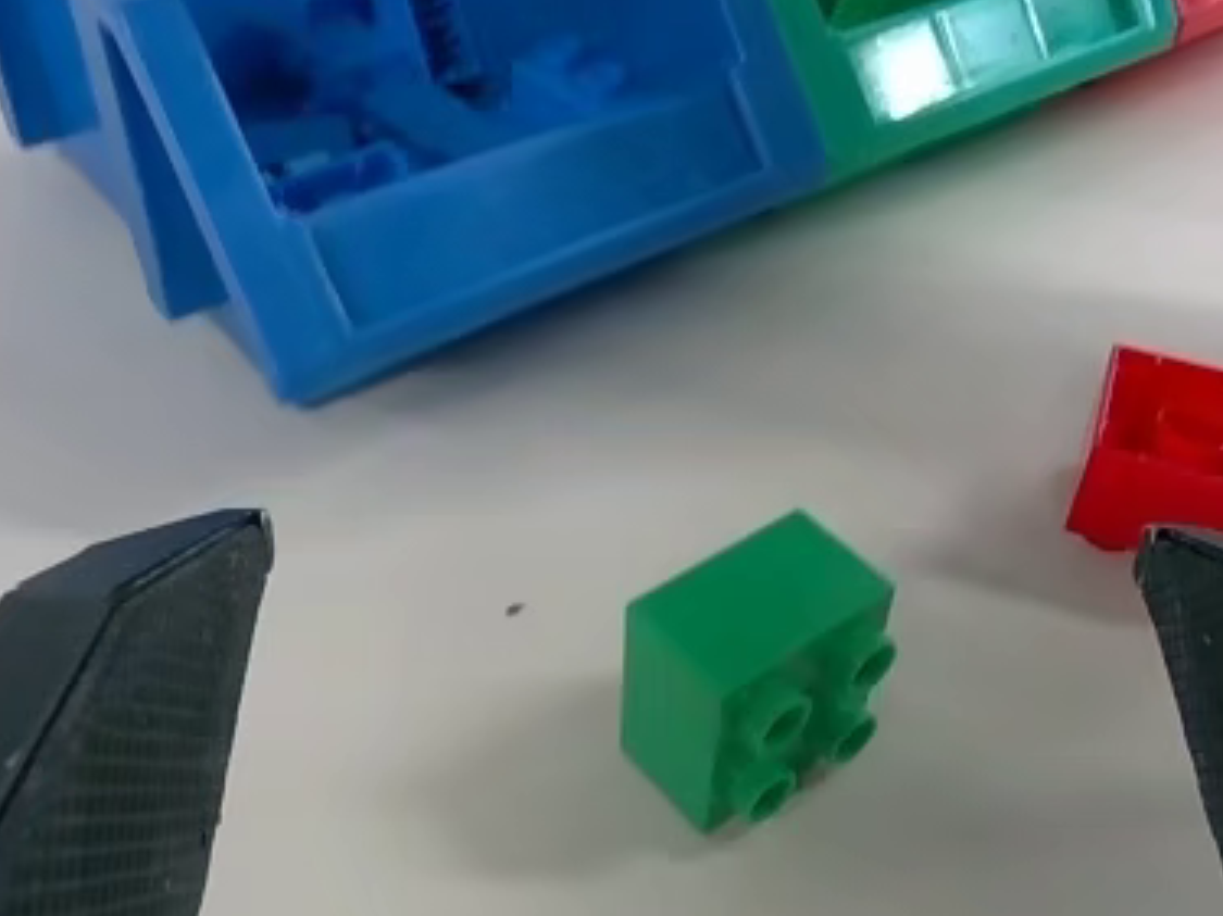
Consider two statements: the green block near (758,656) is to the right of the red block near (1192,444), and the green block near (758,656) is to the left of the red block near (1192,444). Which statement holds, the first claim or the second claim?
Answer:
the second claim
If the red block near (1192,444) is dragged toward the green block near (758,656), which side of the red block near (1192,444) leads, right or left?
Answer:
left
